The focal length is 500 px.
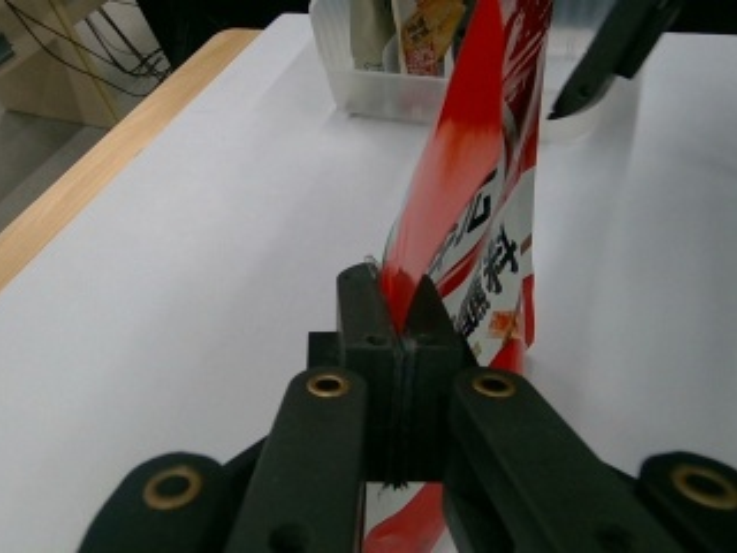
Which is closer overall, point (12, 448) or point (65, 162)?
point (12, 448)

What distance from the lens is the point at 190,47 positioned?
4.387 feet

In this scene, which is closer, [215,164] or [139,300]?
[139,300]

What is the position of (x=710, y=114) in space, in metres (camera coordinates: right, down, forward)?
(0.254, -0.121, 0.393)

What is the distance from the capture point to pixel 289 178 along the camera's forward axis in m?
0.401

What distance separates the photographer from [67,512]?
25.3 cm

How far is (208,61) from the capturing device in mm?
582

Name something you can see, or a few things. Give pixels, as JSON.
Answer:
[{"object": "packet", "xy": [482, 231]}]

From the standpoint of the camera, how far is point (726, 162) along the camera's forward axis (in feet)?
1.181

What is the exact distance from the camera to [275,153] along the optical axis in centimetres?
42.5

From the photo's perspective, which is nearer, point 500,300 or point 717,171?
point 500,300

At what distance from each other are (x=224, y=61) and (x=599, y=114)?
0.411 meters

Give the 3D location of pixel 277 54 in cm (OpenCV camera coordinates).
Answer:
(-9.9, -24.0, 53.2)

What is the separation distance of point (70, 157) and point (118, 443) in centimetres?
153.6

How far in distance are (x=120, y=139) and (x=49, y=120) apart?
58.35 inches

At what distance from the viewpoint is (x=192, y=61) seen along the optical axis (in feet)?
1.926

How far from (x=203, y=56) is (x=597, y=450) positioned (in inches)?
22.87

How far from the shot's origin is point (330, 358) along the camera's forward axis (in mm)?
94
